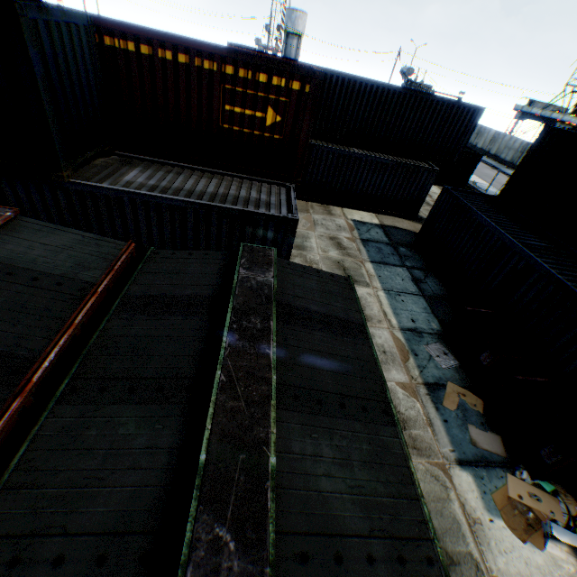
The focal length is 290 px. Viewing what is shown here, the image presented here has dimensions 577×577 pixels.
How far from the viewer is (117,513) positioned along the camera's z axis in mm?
1928

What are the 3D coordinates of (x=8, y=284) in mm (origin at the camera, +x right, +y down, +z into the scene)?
(-3142, -46, 3238)

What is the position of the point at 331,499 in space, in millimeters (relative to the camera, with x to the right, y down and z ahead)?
(330, 1629, 2223)

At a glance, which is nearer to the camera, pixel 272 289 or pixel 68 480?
pixel 68 480

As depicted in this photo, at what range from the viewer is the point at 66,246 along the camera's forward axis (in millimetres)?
3951

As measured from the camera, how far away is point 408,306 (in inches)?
415

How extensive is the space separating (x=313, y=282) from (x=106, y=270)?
9.42ft

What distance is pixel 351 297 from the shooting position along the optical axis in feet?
14.6

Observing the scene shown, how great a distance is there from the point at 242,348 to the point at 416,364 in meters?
7.16

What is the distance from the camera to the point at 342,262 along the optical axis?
12023mm

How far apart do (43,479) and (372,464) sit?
2546mm

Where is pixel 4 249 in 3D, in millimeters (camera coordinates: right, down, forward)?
(-3515, -486, 3576)

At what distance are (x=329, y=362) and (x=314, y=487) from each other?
1.27 m

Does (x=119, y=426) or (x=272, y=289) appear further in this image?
(x=272, y=289)

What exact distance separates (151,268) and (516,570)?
316 inches

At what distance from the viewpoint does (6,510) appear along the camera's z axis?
1.91 meters

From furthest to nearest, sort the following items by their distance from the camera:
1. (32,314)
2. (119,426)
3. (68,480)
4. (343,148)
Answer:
1. (343,148)
2. (32,314)
3. (119,426)
4. (68,480)

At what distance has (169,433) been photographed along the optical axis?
7.68ft

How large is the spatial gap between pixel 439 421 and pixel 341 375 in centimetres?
555

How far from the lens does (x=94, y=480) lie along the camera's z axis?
6.79 feet

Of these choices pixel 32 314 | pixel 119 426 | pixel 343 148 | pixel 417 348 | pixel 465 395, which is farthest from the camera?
pixel 343 148

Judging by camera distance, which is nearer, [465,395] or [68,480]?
[68,480]

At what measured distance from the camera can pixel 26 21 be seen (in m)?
5.02
